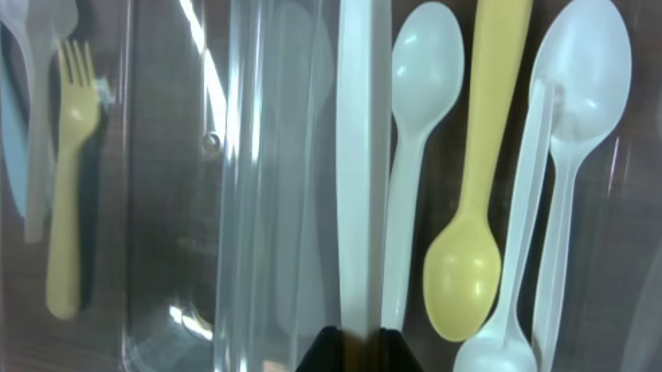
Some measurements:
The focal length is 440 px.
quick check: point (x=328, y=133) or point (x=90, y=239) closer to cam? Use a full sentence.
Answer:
Comparing how far point (x=328, y=133) and point (x=90, y=239) are from the camera, the nearer is point (x=328, y=133).
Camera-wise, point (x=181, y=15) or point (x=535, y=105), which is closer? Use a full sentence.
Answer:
Comparing point (x=181, y=15) with point (x=535, y=105), the nearer to the camera is point (x=535, y=105).
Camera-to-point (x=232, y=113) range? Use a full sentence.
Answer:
Point (x=232, y=113) appears at a camera distance of 22.9 centimeters.
